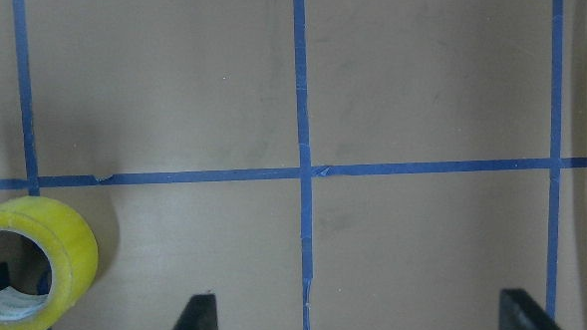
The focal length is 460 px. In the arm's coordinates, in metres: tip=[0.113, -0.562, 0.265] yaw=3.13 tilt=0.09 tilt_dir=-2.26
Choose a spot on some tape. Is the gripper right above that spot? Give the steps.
Tape: at (43, 219)
Where the gripper would land: (318, 185)
Gap right in the image ≈ -0.229 m
Gap up in the image ≈ -0.014 m
Image right, in the arm's axes = (cos(yaw), sin(yaw)) = (cos(3.13), sin(3.13)) = (-1.000, 0.012)
Image up, in the arm's axes = (-sin(yaw), cos(yaw)) = (-0.012, -1.000)
Move = gap right × image right + gap up × image up = -0.229 × (-1.000, 0.012) + (-0.014) × (-0.012, -1.000) = (0.229, 0.011) m
New position = tip + move = (0.113, -0.562) + (0.229, 0.011) = (0.342, -0.551) m
Distance to move = √(0.229² + 0.011²) = 0.229 m
Lined up (within 0.02 m)? 0.229 ≥ 0.02, so no
